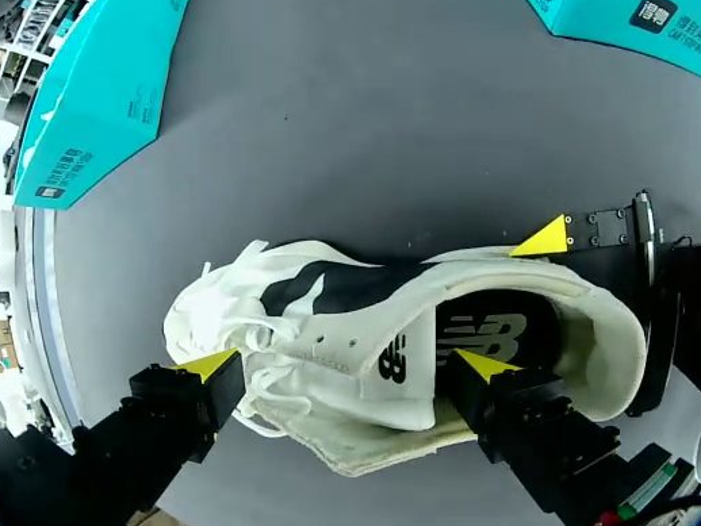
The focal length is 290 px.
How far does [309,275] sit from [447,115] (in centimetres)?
14.5

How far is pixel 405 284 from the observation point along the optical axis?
11.0cm

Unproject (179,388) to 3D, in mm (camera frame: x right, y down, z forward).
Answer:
(-47, 36, 64)

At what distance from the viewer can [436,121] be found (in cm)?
17.7

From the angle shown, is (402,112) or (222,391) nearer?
(222,391)

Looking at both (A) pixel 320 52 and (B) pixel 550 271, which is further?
(A) pixel 320 52

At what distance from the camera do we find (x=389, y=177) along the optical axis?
0.188 m

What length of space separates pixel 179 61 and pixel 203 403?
15.10 inches

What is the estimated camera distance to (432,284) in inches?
4.08

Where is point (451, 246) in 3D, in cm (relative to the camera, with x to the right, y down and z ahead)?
(6.6, -1.0, 17.9)

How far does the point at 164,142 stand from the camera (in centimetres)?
24.8

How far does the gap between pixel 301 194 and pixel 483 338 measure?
158 mm

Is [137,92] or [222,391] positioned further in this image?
[137,92]

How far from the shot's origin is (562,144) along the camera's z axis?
0.152m

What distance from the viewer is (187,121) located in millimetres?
238

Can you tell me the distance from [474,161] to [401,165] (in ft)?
0.168

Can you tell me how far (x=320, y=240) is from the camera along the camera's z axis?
7.99 inches

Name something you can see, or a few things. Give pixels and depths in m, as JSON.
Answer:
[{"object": "dark insole", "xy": [512, 322], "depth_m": 0.138}]
